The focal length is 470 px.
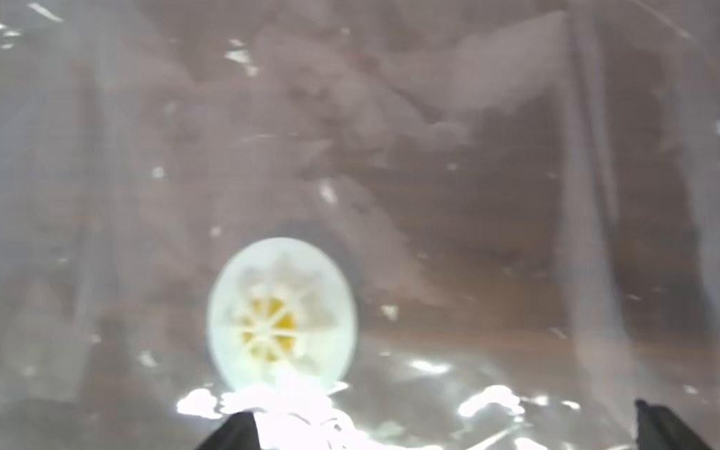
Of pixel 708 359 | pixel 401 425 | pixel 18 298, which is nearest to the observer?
pixel 708 359

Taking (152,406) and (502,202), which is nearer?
(502,202)

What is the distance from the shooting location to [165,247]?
20.3 cm

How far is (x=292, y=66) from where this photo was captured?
18.8 cm

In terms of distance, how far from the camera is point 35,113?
227 mm

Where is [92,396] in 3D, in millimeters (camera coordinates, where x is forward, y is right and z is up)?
(214, -105, -62)

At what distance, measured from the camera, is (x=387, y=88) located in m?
0.176

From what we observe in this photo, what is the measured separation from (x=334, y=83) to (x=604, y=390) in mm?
140

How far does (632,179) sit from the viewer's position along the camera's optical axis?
0.150 metres

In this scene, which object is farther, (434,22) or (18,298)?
(18,298)

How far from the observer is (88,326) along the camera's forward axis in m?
0.214

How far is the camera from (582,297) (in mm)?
157

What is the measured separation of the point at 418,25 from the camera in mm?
171

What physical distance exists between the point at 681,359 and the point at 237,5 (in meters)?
0.206

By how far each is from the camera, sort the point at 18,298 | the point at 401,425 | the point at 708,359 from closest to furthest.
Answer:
the point at 708,359, the point at 401,425, the point at 18,298

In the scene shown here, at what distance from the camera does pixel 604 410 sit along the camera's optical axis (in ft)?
0.514

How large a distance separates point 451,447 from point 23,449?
0.174 m

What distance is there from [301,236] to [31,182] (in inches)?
5.02

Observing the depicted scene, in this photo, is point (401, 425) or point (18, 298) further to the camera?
point (18, 298)

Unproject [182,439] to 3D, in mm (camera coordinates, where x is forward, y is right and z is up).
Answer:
(203, -66, -75)

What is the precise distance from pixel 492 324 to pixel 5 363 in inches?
7.97

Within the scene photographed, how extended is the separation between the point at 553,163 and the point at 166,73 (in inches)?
6.31

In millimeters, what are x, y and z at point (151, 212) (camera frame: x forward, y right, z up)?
(205, -83, 6)
